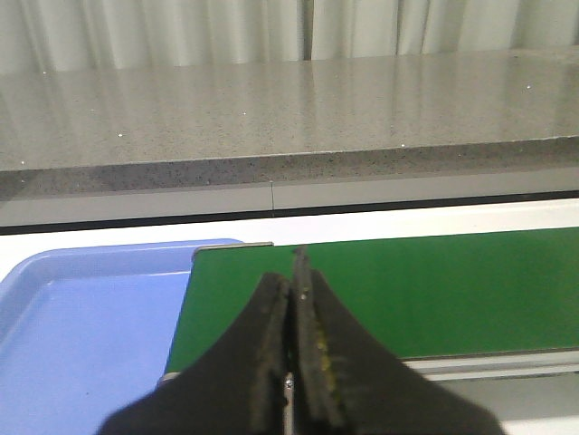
Locate the blue tray with one point.
x=81, y=317
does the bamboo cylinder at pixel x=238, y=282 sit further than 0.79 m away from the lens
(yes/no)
This photo doesn't show any bamboo cylinder.
Please tell me the depth of the spot at pixel x=524, y=266 as seen from the camera.
0.389 m
